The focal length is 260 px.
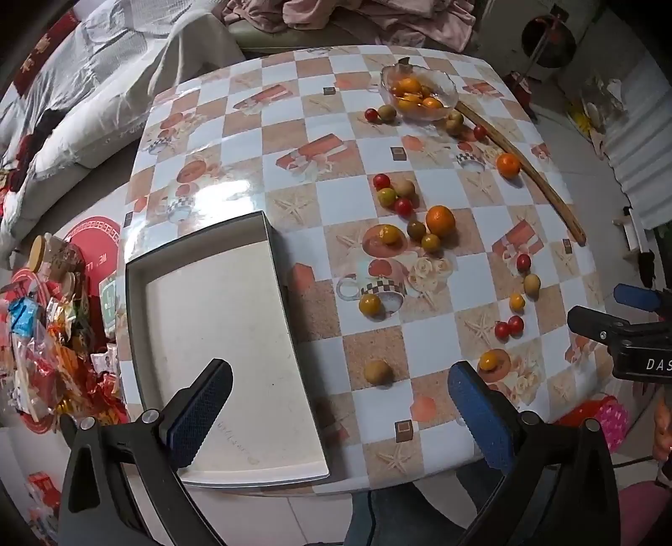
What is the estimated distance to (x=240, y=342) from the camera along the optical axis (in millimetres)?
271

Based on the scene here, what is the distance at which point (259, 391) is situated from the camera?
0.852 ft

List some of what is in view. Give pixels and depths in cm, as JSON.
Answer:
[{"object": "tray", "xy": [235, 336], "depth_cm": 27.2}]

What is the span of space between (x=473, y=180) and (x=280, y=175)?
0.884ft

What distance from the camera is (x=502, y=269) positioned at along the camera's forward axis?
28.9 centimetres

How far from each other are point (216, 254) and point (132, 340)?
159 millimetres

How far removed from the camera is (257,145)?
1.068ft

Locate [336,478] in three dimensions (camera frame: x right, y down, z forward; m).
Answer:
(-0.002, 0.223, 0.242)

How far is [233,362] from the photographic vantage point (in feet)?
0.872

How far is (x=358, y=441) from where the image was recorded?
253 mm

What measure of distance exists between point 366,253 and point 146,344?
30.9cm

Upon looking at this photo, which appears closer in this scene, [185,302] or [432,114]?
[185,302]

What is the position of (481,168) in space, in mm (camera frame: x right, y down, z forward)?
(214, -178, 318)

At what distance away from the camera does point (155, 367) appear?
26.4 centimetres

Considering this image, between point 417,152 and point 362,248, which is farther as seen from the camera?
point 417,152

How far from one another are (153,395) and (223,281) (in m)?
0.182

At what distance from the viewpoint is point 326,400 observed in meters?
0.265
